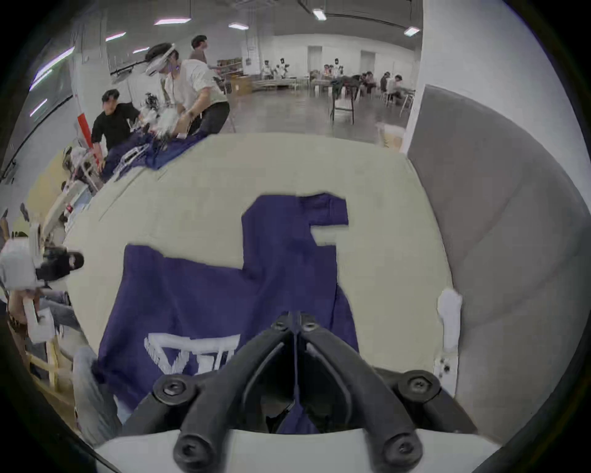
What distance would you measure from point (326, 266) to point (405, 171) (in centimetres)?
56.1

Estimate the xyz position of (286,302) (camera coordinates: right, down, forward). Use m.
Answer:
(-0.014, 0.099, 0.254)

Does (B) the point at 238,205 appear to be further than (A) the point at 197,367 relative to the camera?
Yes

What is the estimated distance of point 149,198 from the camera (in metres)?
0.528

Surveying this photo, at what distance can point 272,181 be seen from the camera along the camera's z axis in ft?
1.753

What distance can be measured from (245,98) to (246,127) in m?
3.922

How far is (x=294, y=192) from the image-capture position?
49.8cm

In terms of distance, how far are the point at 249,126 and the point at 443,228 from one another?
9.776ft

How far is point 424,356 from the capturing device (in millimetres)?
227

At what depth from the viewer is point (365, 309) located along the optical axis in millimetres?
301

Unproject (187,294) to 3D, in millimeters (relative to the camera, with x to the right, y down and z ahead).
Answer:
(-196, 103, 268)

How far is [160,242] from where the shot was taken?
401 mm

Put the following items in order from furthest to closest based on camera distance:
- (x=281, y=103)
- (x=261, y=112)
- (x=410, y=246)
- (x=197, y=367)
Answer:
(x=281, y=103) > (x=261, y=112) > (x=410, y=246) > (x=197, y=367)

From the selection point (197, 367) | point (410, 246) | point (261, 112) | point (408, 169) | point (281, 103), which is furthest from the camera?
point (281, 103)

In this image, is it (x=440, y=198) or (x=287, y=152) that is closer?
(x=440, y=198)

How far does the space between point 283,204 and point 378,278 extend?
0.295m

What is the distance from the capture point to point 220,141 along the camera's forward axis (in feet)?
2.608

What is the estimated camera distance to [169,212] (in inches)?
18.51

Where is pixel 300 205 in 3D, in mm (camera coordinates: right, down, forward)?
(14, -82, 456)

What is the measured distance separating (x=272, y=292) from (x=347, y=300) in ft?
0.472

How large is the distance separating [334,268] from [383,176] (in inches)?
16.86

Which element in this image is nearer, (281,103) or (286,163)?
(286,163)

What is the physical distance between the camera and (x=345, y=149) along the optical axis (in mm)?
682
